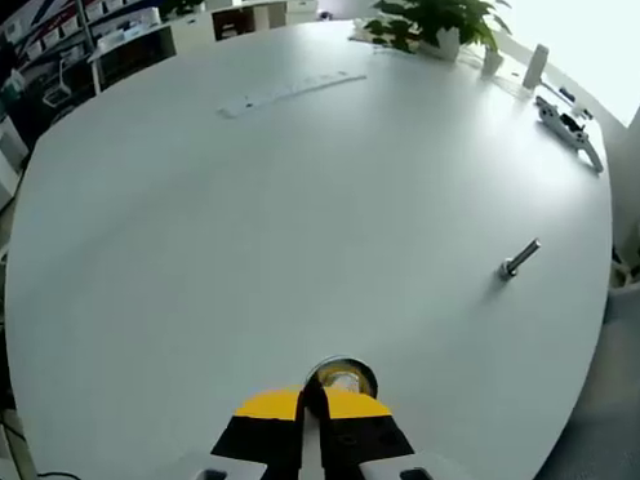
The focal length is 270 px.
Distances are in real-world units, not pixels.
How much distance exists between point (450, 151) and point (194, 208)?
0.34 metres

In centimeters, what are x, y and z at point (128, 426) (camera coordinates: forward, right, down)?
(13.9, -15.4, 14.5)

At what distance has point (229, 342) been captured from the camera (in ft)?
0.62

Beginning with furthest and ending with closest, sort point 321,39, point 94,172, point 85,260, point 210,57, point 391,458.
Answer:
point 321,39, point 210,57, point 94,172, point 85,260, point 391,458

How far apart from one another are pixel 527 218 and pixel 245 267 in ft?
1.14

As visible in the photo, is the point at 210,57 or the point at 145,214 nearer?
the point at 145,214

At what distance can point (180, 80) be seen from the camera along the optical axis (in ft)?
1.60

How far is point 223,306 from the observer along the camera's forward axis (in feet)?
0.68

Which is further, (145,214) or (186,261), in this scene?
(145,214)

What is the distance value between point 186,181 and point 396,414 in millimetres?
316

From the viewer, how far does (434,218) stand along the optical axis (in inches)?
10.55

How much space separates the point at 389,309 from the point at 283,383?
0.333 feet

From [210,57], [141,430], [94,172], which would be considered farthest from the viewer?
[210,57]

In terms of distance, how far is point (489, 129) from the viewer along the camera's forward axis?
0.41 metres

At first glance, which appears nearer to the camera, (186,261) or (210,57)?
(186,261)

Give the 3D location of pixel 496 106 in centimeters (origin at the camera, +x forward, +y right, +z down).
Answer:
(48.8, 41.3, -32.5)

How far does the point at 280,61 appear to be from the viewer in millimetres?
524

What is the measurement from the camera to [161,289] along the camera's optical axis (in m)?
0.21

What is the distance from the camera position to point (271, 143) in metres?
0.33

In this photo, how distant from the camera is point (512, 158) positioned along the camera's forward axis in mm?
362

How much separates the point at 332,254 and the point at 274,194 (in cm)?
9.2

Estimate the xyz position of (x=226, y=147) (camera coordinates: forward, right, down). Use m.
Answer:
(0.323, -0.118, -0.121)

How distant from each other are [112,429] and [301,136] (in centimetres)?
38.2
